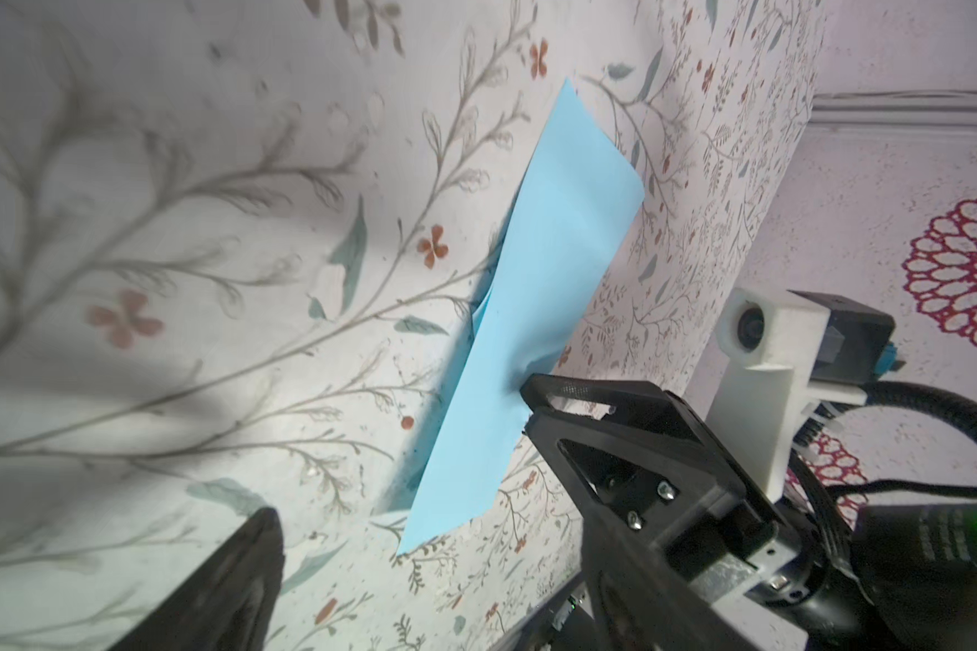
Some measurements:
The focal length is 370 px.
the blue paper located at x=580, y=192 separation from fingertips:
161 millimetres.
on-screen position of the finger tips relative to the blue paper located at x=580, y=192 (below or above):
Below.
